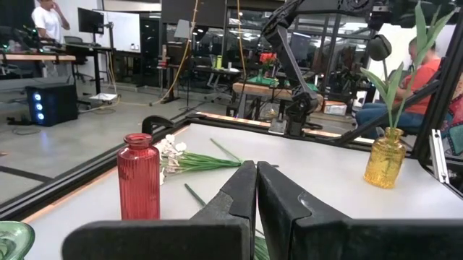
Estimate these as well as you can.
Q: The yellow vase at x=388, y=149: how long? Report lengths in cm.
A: It comes to about 13.1 centimetres.
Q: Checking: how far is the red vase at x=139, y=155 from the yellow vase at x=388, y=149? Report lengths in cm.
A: I get 49.3 centimetres.
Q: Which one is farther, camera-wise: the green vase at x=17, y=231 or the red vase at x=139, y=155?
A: It's the red vase.
